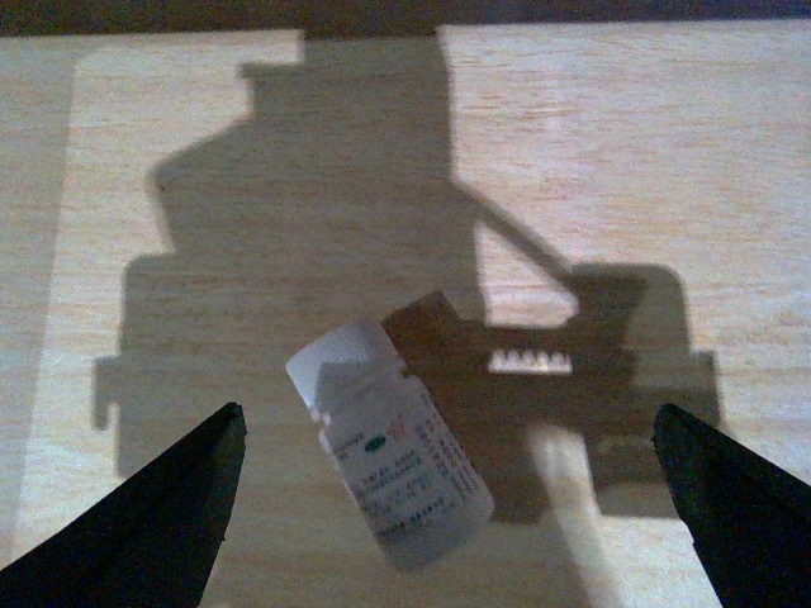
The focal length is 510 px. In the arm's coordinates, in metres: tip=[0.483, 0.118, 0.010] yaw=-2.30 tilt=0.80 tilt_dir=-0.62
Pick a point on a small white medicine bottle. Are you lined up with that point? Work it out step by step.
Small white medicine bottle: at (388, 443)
Spot straight below the gripper: (446, 425)
Error right in the picture ≈ -0.012 m
Error up in the picture ≈ -0.004 m
Picture right, in the arm's axes = (cos(yaw), sin(yaw)) = (cos(-2.30), sin(-2.30)) = (-0.666, -0.746)
Picture up, in the arm's axes = (-sin(yaw), cos(yaw)) = (0.746, -0.666)
Move = error right × picture right + error up × picture up = -0.012 × (-0.666, -0.746) + (-0.004) × (0.746, -0.666) = (0.005, 0.012) m
New position = tip + move = (0.483, 0.118) + (0.005, 0.012) = (0.488, 0.130) m
Length of the move = √(0.005² + 0.012²) = 0.013 m
Lined up (within 0.02 m)? 0.013 < 0.02, so yes
